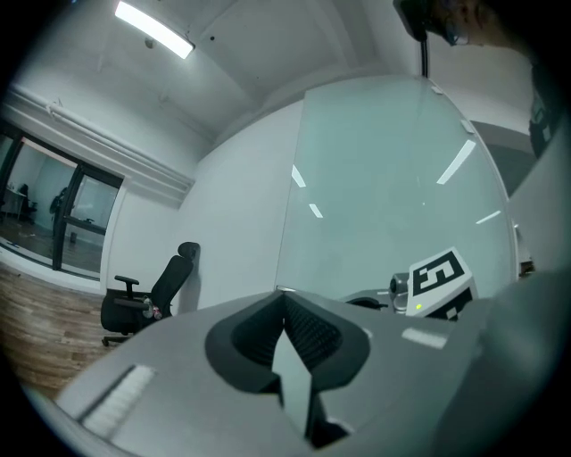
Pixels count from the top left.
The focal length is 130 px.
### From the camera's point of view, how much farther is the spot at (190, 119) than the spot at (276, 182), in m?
0.96

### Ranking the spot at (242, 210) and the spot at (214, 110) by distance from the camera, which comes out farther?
spot at (214, 110)

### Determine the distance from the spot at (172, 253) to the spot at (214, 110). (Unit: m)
2.29

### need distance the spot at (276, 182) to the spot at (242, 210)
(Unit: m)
0.28

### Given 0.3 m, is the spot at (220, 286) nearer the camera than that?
no

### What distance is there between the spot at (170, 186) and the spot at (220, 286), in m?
1.90

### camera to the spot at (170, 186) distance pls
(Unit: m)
1.66

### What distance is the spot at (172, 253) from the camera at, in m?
1.47

